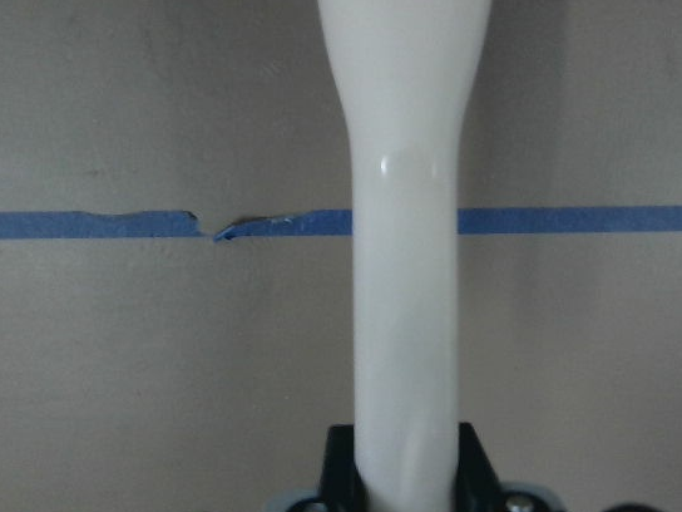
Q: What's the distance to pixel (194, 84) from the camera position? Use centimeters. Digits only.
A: 18.2
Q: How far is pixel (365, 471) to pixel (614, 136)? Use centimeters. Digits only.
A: 13.8
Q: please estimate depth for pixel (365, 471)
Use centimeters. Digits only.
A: 13.2
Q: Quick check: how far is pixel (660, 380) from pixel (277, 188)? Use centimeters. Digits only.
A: 17.6
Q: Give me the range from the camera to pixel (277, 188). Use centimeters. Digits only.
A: 19.8
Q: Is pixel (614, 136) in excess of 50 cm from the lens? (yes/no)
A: No.
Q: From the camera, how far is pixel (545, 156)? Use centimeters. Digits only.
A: 19.5
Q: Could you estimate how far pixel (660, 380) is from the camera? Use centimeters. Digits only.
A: 23.8
